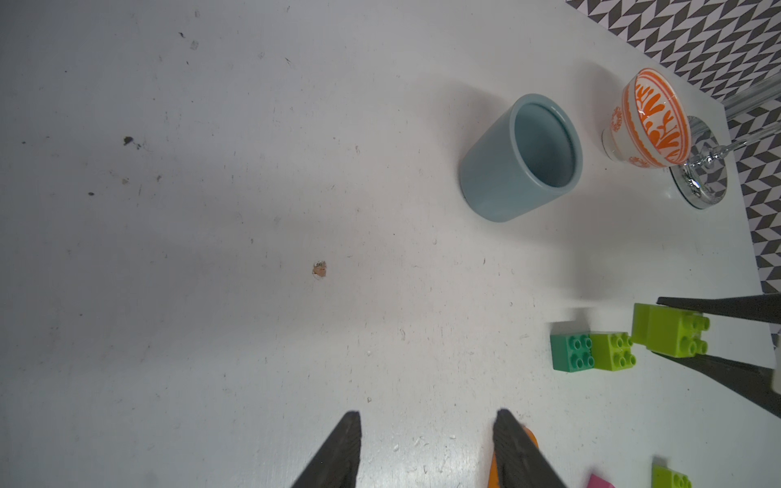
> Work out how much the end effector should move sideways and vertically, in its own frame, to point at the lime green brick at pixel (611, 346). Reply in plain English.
The alignment correction needed for the lime green brick at pixel (611, 346) in the end effector's frame is 186 mm to the right and 95 mm down.
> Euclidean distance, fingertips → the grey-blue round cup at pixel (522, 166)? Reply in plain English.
The grey-blue round cup at pixel (522, 166) is 172 mm away.
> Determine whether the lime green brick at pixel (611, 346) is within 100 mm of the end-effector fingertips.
no
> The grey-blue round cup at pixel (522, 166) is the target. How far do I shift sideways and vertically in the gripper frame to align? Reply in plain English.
The alignment correction needed for the grey-blue round cup at pixel (522, 166) in the gripper frame is 77 mm to the right and 57 mm up.
